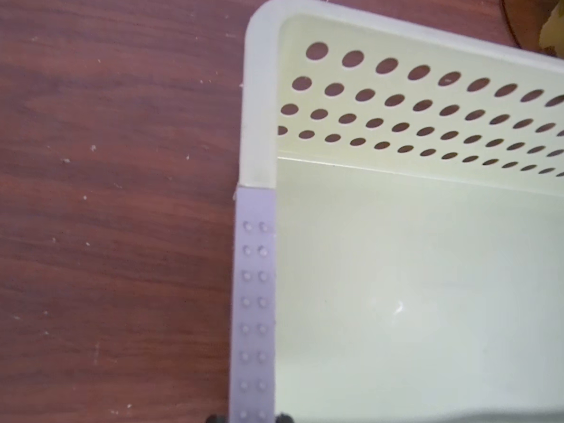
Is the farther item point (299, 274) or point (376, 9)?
point (376, 9)

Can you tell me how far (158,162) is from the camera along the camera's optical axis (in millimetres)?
176

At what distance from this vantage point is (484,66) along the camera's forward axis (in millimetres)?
155

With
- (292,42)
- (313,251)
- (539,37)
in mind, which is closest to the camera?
(292,42)

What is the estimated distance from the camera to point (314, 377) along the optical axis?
16.0 centimetres

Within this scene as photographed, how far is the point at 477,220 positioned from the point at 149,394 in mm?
221

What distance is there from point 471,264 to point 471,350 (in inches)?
1.94

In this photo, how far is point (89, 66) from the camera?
180 mm

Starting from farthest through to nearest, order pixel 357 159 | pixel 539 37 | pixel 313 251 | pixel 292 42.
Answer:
pixel 539 37 > pixel 357 159 > pixel 313 251 > pixel 292 42

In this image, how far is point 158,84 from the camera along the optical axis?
0.624 feet

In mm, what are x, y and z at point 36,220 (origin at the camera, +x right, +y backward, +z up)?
(-122, -148, -5)

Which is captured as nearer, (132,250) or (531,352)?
(132,250)

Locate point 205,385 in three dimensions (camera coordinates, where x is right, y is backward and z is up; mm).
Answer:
(-38, -151, -81)

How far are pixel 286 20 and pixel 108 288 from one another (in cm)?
13.6

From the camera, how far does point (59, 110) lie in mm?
167

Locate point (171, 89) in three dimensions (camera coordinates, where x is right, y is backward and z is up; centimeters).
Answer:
(-6.7, -19.2, 6.8)

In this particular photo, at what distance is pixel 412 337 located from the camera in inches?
7.32

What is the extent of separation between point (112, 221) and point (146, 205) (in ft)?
0.061

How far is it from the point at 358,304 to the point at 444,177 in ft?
0.335

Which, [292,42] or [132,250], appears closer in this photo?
[292,42]

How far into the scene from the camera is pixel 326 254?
0.182 m

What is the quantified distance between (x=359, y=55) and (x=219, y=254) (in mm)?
110

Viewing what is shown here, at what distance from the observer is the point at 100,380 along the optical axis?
0.138m
